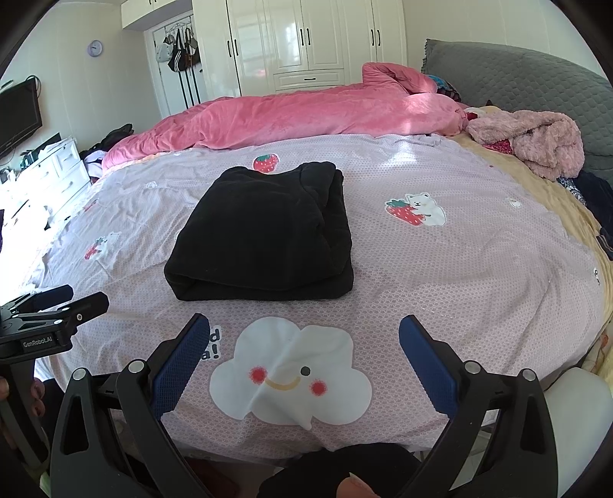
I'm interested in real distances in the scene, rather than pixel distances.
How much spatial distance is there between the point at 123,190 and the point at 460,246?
78.7 cm

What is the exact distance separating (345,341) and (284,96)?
67.3 centimetres

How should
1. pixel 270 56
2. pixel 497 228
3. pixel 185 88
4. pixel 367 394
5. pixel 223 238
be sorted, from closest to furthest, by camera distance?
1. pixel 367 394
2. pixel 223 238
3. pixel 497 228
4. pixel 270 56
5. pixel 185 88

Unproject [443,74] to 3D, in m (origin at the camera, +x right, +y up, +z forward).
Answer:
(1.062, 1.359, 1.172)

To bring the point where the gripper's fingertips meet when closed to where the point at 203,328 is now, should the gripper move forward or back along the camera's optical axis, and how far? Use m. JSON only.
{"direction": "back", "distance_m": 0.028}

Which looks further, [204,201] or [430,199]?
[430,199]

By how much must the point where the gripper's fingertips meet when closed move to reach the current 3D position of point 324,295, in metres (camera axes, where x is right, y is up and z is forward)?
(0.017, -0.003, 0.085)

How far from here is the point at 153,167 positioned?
593 mm

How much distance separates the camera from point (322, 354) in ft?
0.594

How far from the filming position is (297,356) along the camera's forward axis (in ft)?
0.598

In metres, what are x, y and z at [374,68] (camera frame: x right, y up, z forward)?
(0.371, 0.965, 0.916)

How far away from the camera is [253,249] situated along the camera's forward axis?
0.737 feet

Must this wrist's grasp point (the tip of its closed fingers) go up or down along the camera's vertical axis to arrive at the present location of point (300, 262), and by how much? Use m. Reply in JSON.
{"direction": "up", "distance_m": 0.028}

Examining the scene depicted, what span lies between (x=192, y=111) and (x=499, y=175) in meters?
1.705

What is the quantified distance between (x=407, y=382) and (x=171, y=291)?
0.272 m

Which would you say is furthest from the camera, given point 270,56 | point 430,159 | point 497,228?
point 270,56

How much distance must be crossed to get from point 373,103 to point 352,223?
0.452 meters

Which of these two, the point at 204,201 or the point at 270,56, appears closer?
the point at 204,201

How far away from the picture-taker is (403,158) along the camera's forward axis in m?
0.453

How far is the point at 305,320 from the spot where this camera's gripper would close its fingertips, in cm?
7.9

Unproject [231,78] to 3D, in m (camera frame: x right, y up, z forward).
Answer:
(-0.835, 1.985, 2.055)

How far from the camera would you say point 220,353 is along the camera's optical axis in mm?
194

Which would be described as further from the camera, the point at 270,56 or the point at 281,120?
the point at 270,56

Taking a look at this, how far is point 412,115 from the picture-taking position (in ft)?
1.804

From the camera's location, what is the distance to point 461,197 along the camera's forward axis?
0.334 meters

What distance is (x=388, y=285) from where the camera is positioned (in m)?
0.209

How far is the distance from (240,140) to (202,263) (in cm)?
47.7
